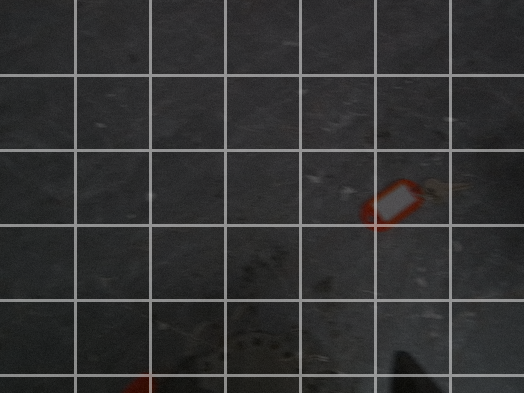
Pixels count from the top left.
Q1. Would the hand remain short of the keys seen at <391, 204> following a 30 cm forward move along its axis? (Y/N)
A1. N

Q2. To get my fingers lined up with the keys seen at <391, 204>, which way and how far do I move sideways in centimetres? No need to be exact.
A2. Right by 7 cm

